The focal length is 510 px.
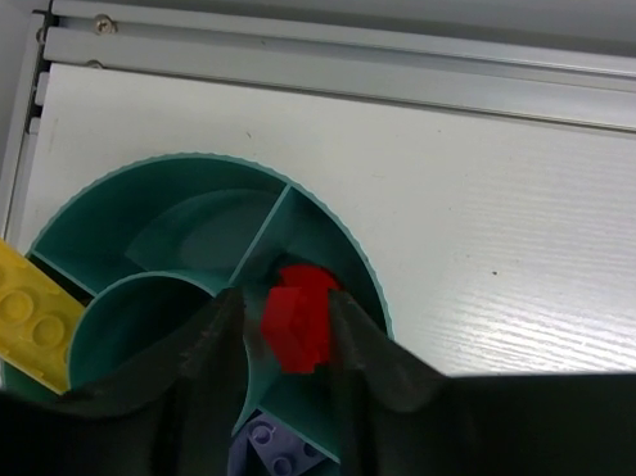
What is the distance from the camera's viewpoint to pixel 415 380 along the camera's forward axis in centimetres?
8.0

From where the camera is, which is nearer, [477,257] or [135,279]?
[135,279]

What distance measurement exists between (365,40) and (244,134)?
0.293ft

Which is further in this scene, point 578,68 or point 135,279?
point 578,68

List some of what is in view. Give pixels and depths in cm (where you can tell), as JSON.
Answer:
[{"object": "metal rail", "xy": [379, 58], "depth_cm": 29.1}, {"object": "purple lego", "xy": [276, 445], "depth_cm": 22.1}, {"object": "red lego", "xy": [300, 318]}, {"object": "teal bowl", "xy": [174, 167], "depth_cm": 19.7}]

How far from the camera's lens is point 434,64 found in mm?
287

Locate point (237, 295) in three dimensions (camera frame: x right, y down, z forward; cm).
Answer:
(-2.2, 1.6, 13.7)

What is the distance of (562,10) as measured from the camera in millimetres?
263

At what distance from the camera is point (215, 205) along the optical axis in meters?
0.257

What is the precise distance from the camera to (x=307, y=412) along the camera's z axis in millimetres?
192

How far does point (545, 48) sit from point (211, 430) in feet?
0.915

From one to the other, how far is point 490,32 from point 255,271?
0.206 meters

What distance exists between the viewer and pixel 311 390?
0.701 ft

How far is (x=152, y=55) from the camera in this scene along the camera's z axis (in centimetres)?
30.4

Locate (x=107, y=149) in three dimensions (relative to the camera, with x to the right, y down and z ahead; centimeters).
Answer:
(-12.2, -5.1, 28.9)

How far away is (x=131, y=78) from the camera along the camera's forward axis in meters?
0.290

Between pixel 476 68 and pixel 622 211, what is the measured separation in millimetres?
108

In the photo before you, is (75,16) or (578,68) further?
(75,16)
